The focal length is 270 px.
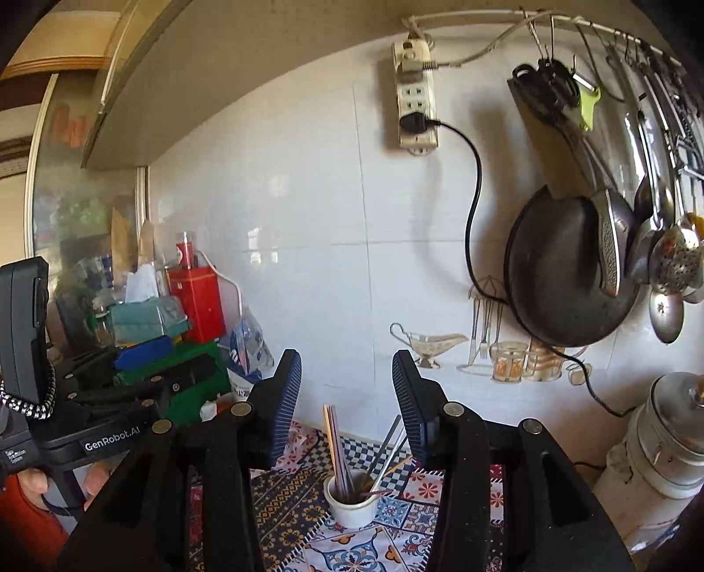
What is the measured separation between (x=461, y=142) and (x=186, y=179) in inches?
28.61

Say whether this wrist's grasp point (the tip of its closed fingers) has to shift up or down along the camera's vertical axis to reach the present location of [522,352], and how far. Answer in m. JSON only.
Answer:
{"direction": "down", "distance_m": 0.062}

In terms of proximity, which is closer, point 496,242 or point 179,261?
point 496,242

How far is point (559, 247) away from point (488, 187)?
5.53 inches

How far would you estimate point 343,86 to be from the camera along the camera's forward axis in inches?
15.32

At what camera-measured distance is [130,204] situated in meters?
0.773

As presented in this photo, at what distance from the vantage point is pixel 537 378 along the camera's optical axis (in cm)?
34.9

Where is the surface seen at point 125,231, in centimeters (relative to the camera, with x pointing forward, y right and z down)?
(69.9, -75.9, -20.4)

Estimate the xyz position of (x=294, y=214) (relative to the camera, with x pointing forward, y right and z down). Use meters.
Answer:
(0.501, -0.095, -0.147)

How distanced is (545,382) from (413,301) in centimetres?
27.6

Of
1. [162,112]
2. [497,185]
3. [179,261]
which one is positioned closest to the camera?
[497,185]

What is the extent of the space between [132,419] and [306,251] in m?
0.447

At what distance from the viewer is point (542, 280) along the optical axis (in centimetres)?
26.6

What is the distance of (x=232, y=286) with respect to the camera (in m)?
0.637

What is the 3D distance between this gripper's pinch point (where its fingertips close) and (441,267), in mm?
313

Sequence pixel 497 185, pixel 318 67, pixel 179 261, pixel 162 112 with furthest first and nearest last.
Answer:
1. pixel 179 261
2. pixel 162 112
3. pixel 318 67
4. pixel 497 185

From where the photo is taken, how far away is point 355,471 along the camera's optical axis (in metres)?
0.402

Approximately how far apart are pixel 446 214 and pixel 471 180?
6.5 centimetres

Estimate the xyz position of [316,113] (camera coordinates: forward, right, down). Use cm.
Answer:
(42.8, -5.2, -33.0)

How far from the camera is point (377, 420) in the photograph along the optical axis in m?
0.521

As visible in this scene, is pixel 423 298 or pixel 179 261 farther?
pixel 179 261

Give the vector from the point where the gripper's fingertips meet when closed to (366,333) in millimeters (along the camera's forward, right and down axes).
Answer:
(357, 40, 40)

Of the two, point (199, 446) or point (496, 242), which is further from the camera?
point (496, 242)

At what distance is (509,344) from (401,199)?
0.942ft

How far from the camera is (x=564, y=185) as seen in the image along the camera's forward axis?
22.1 centimetres

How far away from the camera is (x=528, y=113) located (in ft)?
0.745

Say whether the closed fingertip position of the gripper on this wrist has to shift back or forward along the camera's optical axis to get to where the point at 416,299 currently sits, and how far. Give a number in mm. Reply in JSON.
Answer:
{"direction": "forward", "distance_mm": 299}
